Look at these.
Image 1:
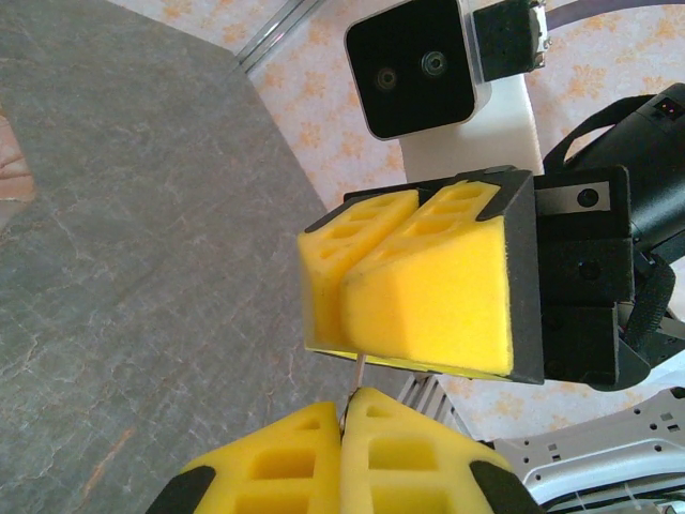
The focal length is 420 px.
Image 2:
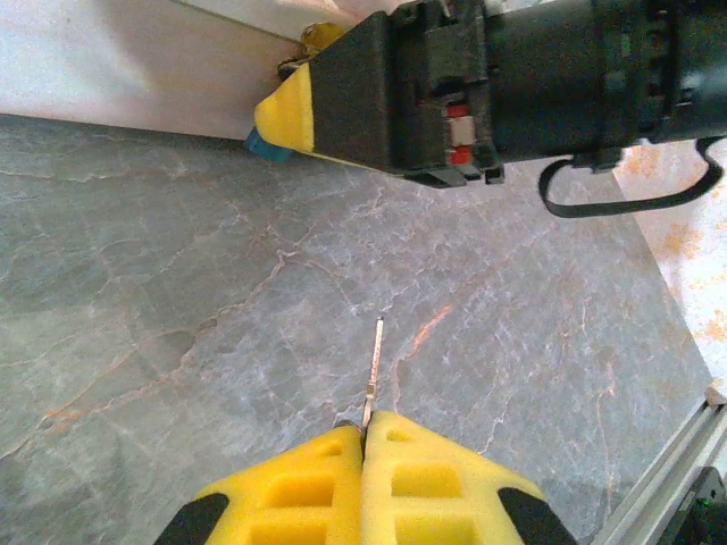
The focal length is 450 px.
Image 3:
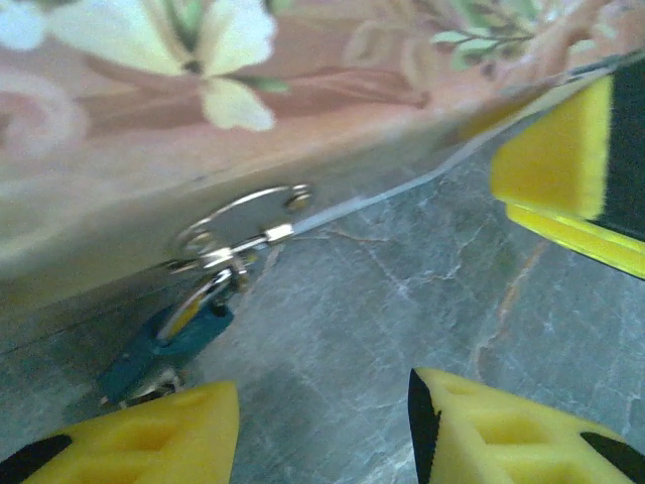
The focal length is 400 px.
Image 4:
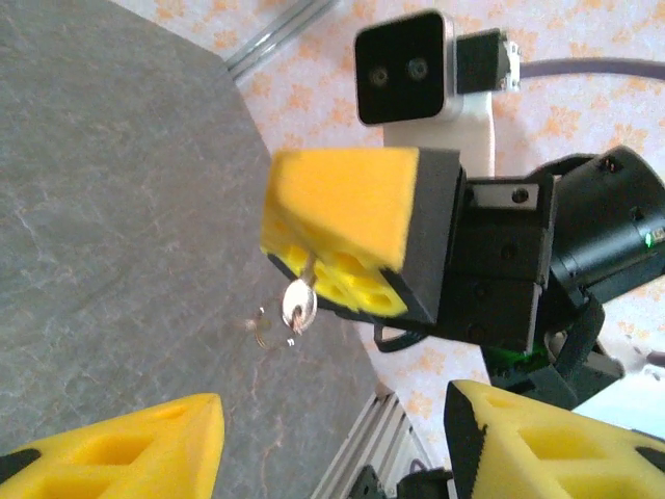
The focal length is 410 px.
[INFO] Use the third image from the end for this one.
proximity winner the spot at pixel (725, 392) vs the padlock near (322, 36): the padlock near (322, 36)
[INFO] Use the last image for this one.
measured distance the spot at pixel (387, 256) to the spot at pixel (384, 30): 0.11 metres
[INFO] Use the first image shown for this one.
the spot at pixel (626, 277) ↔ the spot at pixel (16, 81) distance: 0.50 metres
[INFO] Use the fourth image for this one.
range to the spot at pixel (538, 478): 0.06 metres
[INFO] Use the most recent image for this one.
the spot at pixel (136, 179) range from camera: 0.46 metres
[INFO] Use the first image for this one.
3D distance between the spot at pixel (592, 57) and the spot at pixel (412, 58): 0.65 metres
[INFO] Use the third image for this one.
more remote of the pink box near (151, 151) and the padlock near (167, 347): the padlock
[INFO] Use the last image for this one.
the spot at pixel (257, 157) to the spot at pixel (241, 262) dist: 0.26 metres
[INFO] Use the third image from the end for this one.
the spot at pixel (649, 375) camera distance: 0.50 metres
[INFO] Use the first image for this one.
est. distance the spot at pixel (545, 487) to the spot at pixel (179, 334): 0.39 metres
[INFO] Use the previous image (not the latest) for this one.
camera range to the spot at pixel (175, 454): 0.06 metres
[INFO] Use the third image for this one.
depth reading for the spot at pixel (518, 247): 0.18 metres
